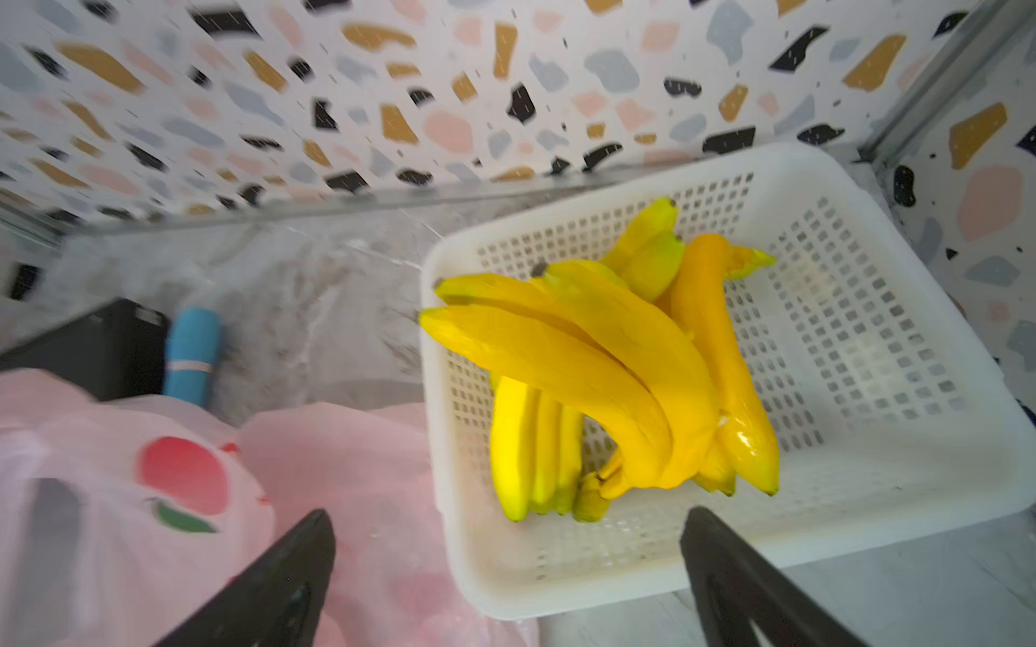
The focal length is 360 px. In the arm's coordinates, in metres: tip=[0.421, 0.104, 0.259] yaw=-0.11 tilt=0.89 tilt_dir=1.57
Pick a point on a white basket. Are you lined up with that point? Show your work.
White basket: at (908, 436)
Going straight down, the gripper lands at: (546, 506)
Error right in the image ≈ 0.242 m
Error up in the image ≈ 0.041 m
Image right, in the arm's axes = (cos(yaw), sin(yaw)) = (cos(-0.11), sin(-0.11)) = (0.994, -0.110)
Image up, in the arm's axes = (-sin(yaw), cos(yaw)) = (0.110, 0.994)
Move = error right × image right + error up × image up = 0.242 × (0.994, -0.110) + 0.041 × (0.110, 0.994) = (0.245, 0.014) m
New position = tip + move = (0.421, 0.104) + (0.245, 0.014) = (0.666, 0.118) m
Length of the move = √(0.245² + 0.014²) = 0.245 m
Lined up (within 0.02 m)? 0.245 ≥ 0.02, so no
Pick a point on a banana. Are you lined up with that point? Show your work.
Banana: at (512, 434)
Going straight down, the gripper lands at: (546, 506)
Error right in the image ≈ -0.021 m
Error up in the image ≈ 0.044 m
Image right, in the arm's axes = (cos(yaw), sin(yaw)) = (cos(-0.11), sin(-0.11)) = (0.994, -0.110)
Image up, in the arm's axes = (-sin(yaw), cos(yaw)) = (0.110, 0.994)
Move = error right × image right + error up × image up = -0.021 × (0.994, -0.110) + 0.044 × (0.110, 0.994) = (-0.016, 0.046) m
New position = tip + move = (0.421, 0.104) + (-0.016, 0.046) = (0.405, 0.150) m
Length of the move = √((-0.016)² + 0.046²) = 0.049 m
Lined up (within 0.02 m)? 0.049 ≥ 0.02, so no
